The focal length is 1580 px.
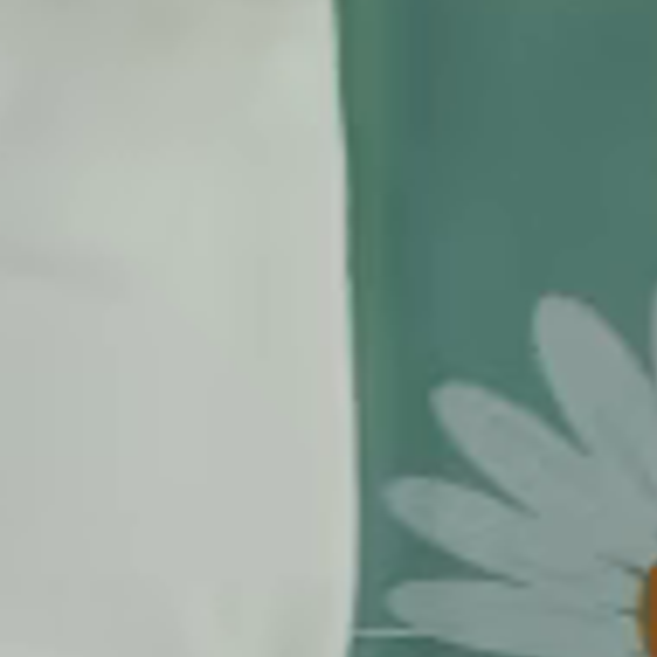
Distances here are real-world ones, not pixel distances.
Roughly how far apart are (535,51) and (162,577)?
0.398ft

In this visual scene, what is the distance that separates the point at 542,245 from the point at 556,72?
0.086 ft

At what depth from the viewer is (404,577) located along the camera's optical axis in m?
0.27

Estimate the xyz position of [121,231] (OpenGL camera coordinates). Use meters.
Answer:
(-0.034, 0.016, -0.262)

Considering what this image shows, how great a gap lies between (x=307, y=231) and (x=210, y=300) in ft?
0.07

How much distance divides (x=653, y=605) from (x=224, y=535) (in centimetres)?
7.5

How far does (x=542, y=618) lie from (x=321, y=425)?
50 mm

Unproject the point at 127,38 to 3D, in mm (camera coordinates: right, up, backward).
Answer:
(-31, 45, -247)

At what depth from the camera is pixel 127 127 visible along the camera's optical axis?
254 mm

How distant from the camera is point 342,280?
254 millimetres

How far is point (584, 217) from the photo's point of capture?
0.24 metres

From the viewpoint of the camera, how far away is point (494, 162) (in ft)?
0.78

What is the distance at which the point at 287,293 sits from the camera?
0.26 metres

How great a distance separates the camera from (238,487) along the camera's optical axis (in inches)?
10.90

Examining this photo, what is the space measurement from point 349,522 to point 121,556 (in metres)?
0.05

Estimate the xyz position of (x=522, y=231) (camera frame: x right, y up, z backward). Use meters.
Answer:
(0.029, 0.014, -0.241)

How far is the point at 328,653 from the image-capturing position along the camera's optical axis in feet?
0.94

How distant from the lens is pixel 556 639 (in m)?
0.27
